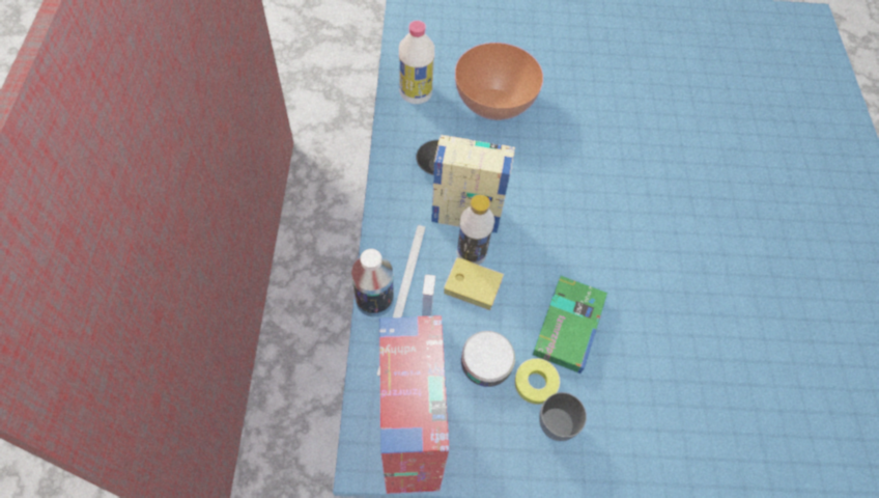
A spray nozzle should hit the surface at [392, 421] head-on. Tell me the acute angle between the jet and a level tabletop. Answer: 90 deg
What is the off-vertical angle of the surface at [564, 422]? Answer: 90 deg
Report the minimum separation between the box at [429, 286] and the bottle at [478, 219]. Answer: 10.4 cm
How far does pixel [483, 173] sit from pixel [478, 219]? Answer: 7.3 cm
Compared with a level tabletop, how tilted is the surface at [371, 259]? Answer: 1 deg
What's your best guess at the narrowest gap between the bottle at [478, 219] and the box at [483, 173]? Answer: 2.1 cm
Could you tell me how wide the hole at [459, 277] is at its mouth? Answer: 1.6 cm
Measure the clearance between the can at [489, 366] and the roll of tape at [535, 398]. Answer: 0.8 cm
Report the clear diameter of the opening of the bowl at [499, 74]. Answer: 16.8 cm
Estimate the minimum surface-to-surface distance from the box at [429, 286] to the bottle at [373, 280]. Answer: 5.2 cm
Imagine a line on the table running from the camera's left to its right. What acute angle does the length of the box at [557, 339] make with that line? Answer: 68 deg
